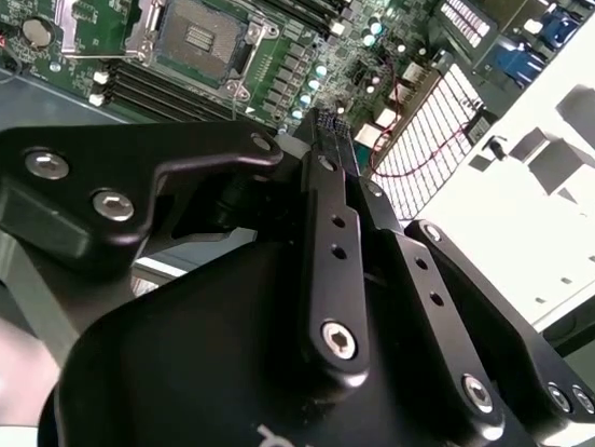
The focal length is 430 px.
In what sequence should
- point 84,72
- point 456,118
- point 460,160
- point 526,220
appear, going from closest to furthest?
1. point 460,160
2. point 456,118
3. point 84,72
4. point 526,220

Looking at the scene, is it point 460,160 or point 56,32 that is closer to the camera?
point 460,160

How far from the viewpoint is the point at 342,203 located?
10.8 centimetres

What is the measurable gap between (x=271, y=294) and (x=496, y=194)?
0.398 meters

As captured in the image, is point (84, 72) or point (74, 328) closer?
point (74, 328)

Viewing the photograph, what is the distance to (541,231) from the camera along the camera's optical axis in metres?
0.452

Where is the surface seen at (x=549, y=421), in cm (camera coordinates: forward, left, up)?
(8.8, -5.1, -4.0)

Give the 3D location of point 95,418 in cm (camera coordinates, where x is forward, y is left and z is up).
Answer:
(5.3, 2.5, -2.4)

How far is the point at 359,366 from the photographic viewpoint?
6.7 cm

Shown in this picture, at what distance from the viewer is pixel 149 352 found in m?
0.061

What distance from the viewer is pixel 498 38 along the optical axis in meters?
0.208

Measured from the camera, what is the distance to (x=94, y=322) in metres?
0.065

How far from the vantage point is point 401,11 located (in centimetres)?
30.0

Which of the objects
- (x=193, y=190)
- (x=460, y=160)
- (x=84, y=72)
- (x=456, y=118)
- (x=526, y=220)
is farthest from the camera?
(x=526, y=220)

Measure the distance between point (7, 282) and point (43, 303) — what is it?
0.046 feet

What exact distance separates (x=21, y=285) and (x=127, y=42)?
11.29 inches

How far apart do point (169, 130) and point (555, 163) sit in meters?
0.373

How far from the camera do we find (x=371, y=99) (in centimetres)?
34.0

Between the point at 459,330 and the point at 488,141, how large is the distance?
0.138 meters

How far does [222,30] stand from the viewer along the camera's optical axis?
311 millimetres

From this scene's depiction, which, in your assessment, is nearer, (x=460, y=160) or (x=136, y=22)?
(x=460, y=160)

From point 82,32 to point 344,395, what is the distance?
348mm

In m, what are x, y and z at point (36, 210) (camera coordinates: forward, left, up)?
(0.067, 0.042, 0.002)
